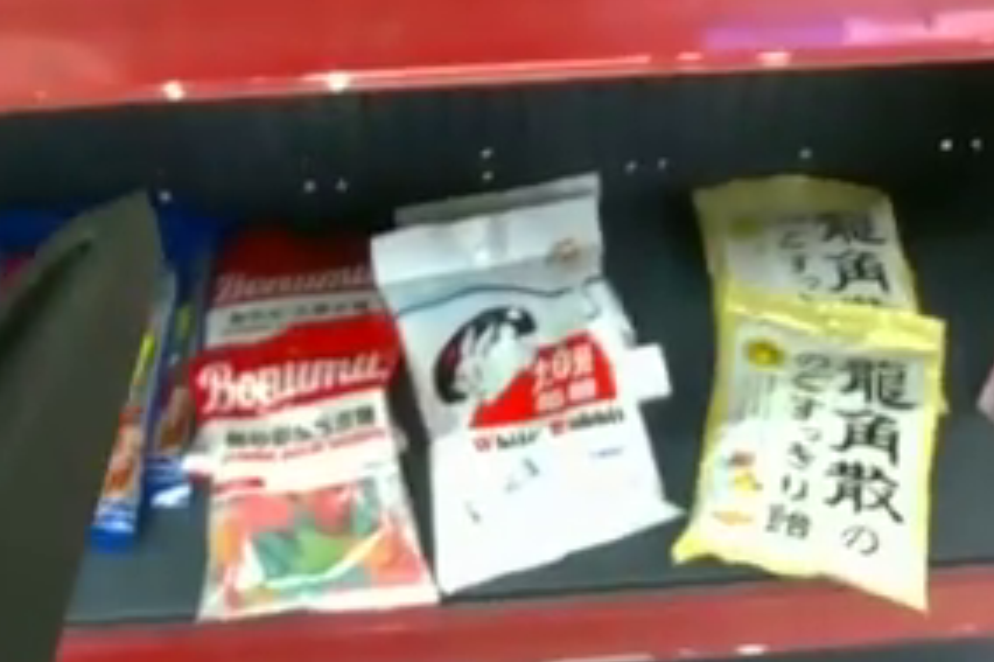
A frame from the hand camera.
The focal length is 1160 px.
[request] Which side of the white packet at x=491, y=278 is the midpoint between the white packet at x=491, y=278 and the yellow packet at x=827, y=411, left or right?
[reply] Right.
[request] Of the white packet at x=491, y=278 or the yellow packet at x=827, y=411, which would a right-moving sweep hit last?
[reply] The yellow packet.
